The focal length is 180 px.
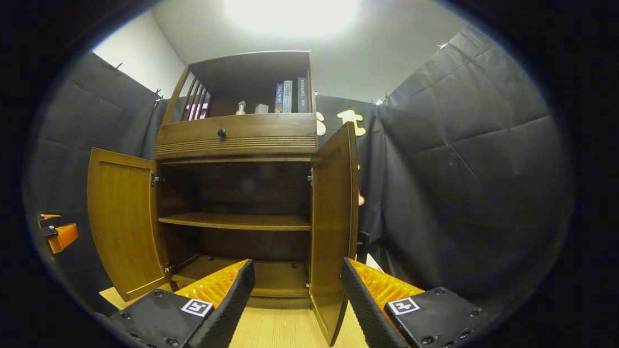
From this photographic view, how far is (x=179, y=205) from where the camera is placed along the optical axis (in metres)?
0.573

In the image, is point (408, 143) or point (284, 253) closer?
point (284, 253)

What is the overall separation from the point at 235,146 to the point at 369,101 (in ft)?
5.518

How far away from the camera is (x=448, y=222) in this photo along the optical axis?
2.248ft

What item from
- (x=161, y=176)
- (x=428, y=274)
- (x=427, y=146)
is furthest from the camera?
(x=427, y=146)

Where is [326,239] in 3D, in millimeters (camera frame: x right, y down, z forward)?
(36, 152, 341)

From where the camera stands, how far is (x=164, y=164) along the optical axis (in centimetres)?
49.5

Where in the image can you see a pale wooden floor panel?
(279, 336)

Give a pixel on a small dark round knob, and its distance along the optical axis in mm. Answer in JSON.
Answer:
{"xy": [222, 132], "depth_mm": 483}

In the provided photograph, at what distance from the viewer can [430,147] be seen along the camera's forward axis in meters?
0.899

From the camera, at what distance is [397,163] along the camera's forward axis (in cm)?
121.6

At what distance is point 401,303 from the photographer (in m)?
0.059

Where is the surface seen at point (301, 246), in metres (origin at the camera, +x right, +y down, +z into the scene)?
(-0.034, 0.395, 0.786)

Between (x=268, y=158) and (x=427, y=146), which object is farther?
(x=427, y=146)

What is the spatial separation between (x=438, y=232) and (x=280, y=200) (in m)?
0.862

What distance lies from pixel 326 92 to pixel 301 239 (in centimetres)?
153.6

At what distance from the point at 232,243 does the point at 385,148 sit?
53.52 inches

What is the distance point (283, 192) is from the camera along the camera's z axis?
2.615ft

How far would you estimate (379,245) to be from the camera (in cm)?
120.9
